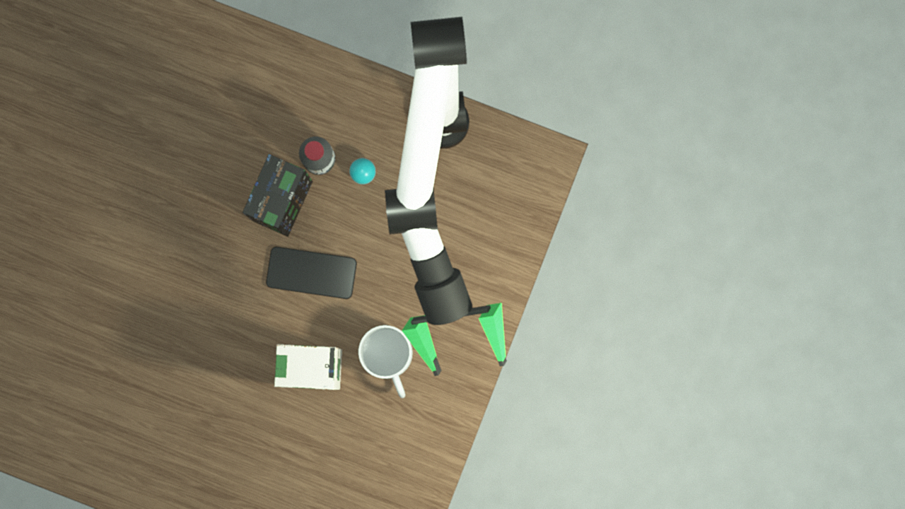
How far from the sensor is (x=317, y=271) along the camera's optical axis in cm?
318.4

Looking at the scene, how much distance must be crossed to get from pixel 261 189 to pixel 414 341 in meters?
0.359

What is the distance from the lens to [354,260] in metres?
3.185

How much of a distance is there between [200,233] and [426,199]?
571 mm

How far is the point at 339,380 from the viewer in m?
3.163

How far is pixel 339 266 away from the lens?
10.448 feet

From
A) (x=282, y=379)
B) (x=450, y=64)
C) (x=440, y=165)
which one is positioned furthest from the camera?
(x=440, y=165)

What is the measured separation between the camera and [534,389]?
12.943 ft

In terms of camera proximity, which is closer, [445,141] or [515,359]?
[445,141]

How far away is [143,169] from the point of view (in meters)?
3.204

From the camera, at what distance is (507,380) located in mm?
3946

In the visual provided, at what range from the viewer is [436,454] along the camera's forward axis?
10.406ft

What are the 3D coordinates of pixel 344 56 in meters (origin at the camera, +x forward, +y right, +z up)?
(3.216, -0.178, 0.327)

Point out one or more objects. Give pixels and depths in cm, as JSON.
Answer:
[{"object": "box", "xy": [307, 367], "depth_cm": 300.9}, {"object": "phone", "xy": [311, 272], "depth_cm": 318.4}]

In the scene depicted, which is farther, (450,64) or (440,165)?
(440,165)

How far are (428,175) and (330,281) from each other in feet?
1.636

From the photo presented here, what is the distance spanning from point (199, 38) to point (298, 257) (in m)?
0.401

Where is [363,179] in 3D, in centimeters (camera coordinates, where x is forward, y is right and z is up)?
(316.6, -14.5, 12.3)
